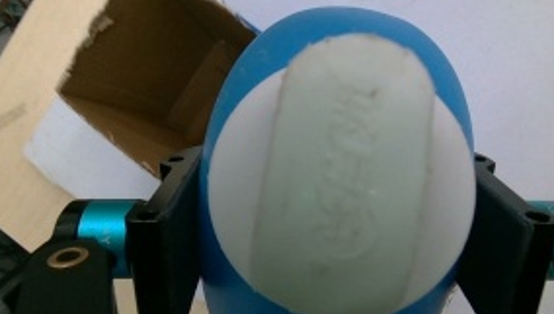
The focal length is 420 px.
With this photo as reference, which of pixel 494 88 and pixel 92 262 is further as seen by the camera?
pixel 494 88

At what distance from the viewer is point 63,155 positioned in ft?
1.415

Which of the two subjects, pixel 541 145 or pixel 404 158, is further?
pixel 541 145

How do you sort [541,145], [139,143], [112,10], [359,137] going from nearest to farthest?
[359,137]
[112,10]
[139,143]
[541,145]

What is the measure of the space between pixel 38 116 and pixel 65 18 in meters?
0.106

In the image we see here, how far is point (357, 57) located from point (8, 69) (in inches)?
19.53

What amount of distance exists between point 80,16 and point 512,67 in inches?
16.51

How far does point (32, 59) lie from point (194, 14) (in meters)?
0.235

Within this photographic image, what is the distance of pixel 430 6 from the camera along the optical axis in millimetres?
376

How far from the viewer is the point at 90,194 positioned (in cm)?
42.6

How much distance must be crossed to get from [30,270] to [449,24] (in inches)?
15.19

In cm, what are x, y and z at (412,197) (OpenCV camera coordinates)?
(2.1, 0.6, 6.5)

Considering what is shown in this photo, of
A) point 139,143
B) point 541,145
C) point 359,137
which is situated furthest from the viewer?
point 541,145

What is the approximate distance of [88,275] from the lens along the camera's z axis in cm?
6.6

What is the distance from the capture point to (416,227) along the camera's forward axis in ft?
0.215

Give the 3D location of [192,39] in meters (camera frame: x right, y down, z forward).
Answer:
(-0.071, -0.098, 0.359)

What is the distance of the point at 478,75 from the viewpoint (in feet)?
1.211

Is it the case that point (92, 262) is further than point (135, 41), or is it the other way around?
point (135, 41)

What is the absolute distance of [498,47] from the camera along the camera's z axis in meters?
0.367

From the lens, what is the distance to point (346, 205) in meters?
0.065

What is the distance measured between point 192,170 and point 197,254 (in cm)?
1.9

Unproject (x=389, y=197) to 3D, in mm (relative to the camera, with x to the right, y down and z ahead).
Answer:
(17, 6, 65)

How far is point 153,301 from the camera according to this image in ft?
0.263
